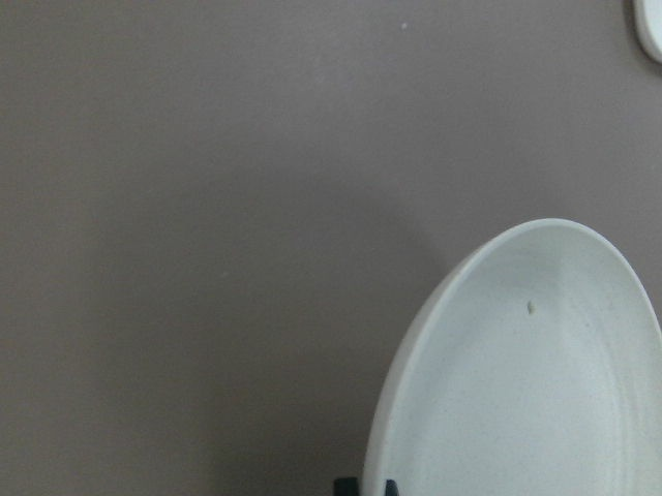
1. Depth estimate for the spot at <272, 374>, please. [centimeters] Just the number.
23.2
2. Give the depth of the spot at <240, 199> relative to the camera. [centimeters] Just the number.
23.6
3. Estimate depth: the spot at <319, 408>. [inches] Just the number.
9.5
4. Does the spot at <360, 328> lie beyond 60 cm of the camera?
No.
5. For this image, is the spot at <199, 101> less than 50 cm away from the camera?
Yes.
